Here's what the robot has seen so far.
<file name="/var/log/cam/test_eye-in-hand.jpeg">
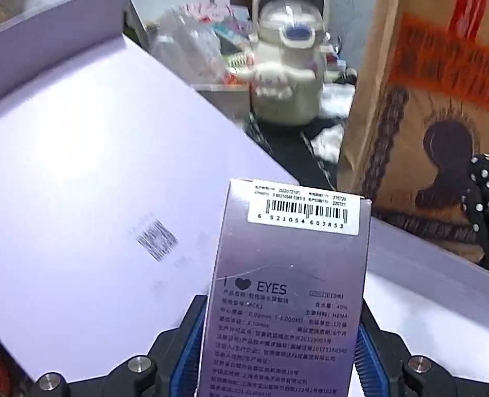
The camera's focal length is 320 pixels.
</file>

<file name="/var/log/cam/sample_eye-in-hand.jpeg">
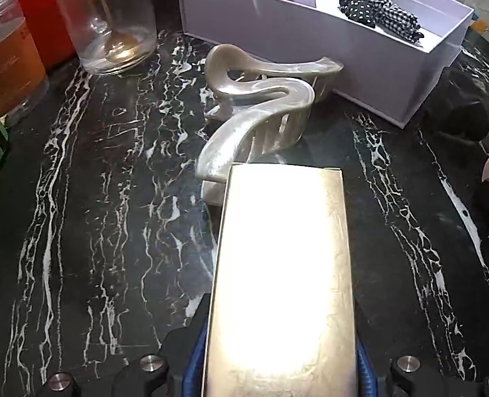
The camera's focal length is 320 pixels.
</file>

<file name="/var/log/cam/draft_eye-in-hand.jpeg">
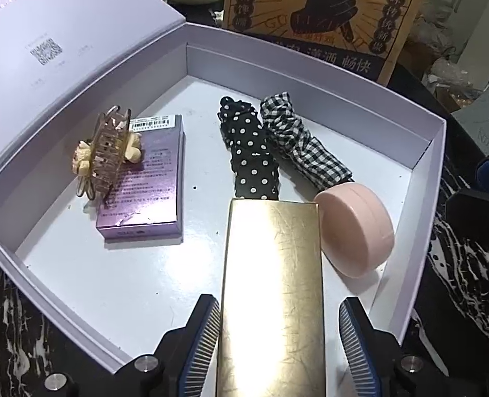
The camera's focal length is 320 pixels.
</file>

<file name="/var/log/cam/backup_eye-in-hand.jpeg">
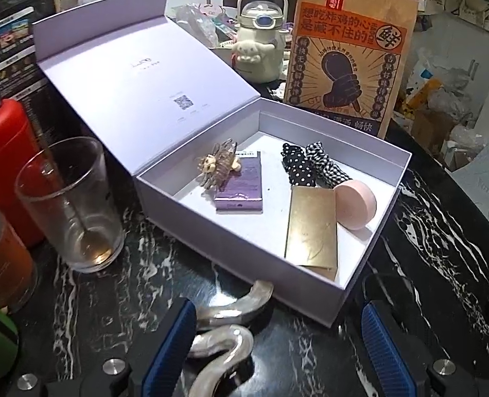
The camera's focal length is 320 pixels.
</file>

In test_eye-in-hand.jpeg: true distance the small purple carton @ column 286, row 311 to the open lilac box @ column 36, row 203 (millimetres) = 162
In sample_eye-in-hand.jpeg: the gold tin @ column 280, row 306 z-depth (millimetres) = 89
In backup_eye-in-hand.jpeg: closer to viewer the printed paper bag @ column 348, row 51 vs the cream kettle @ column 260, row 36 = printed paper bag
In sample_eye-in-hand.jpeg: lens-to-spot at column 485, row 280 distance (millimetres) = 124
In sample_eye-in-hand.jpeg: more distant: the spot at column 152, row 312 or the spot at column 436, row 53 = spot at column 436, row 53
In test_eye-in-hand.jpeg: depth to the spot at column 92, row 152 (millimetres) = 193
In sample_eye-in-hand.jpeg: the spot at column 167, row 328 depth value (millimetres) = 122
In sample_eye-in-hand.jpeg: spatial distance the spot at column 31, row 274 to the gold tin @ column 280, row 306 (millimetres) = 136
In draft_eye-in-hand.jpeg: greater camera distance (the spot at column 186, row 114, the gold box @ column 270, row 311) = spot at column 186, row 114
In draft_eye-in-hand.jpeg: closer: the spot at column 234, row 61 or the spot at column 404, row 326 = spot at column 404, row 326
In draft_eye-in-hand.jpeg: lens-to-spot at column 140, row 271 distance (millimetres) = 172
